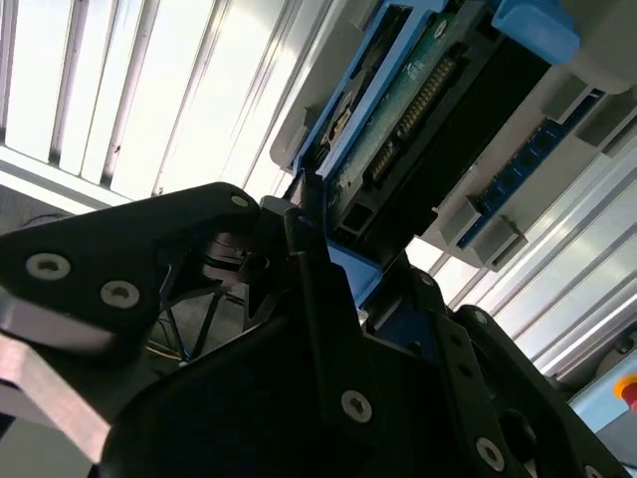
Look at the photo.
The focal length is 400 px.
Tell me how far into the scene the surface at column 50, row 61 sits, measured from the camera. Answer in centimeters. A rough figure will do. around 27 cm
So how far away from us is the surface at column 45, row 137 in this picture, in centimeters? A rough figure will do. around 30 cm
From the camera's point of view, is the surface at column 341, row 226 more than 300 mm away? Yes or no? no
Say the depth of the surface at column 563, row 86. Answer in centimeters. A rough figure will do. around 26 cm
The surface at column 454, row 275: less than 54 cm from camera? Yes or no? yes
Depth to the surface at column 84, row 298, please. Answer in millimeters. around 63 mm
